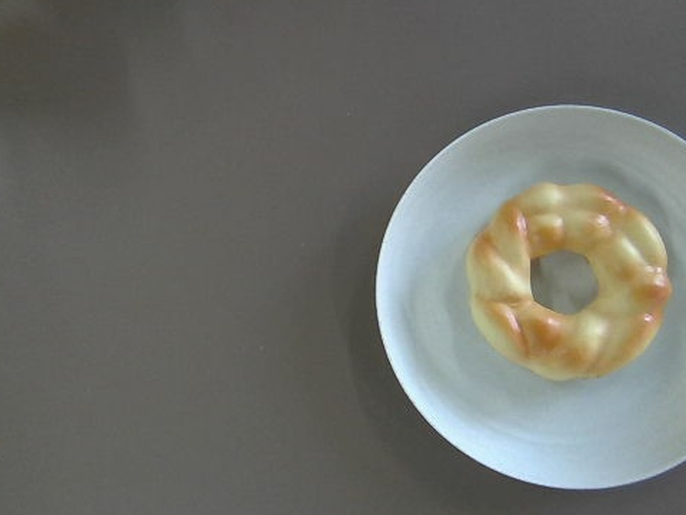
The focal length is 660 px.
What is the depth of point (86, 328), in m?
0.406
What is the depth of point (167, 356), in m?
0.398
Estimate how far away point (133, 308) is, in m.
0.404
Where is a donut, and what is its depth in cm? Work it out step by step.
Pixel: (582, 219)
Opposite edges: (485, 227), (654, 337)
Size in pixels = sqrt((654 - 485)^2 + (337 - 227)^2) = 202 px
Actual size: about 10.1 cm
Depth = focal length * actual size / size in pixels = 660 * 10.1 / 202 = 33.0 cm
